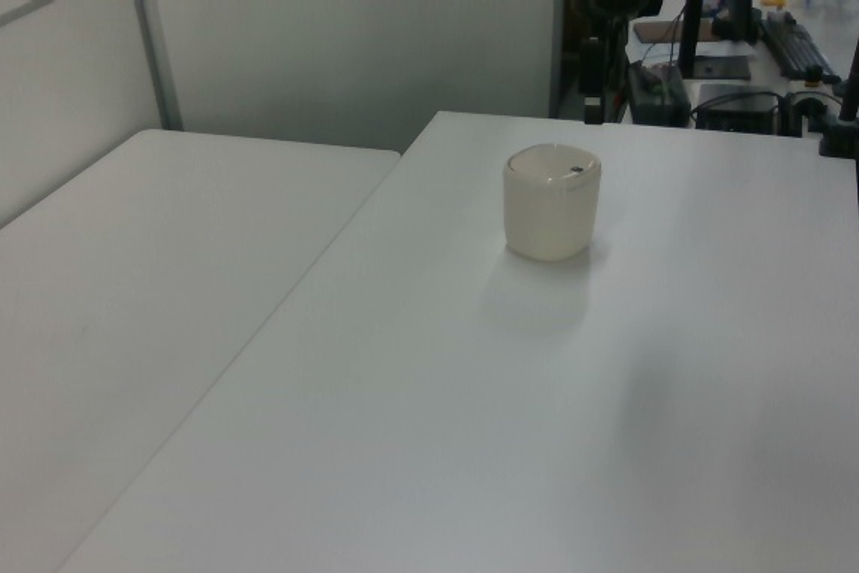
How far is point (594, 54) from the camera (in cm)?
95.9
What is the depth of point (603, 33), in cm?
97.4
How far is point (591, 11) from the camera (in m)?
0.964
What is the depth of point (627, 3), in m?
0.954
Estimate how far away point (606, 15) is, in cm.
96.0
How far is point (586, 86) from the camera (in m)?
0.986
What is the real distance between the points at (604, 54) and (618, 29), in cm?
7.7
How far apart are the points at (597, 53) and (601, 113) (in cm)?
7.9
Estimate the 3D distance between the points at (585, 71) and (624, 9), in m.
0.072
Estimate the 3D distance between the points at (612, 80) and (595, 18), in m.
0.130
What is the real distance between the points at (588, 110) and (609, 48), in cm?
6.7
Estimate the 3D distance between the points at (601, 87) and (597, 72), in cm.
1.7
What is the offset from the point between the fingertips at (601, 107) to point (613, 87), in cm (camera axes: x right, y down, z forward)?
2.0, -3.0, 2.4
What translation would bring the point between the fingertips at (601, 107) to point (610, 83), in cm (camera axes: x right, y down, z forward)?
1.6, -3.5, 2.2
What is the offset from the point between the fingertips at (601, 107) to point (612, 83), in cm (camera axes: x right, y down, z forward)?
1.8, -3.4, 2.1
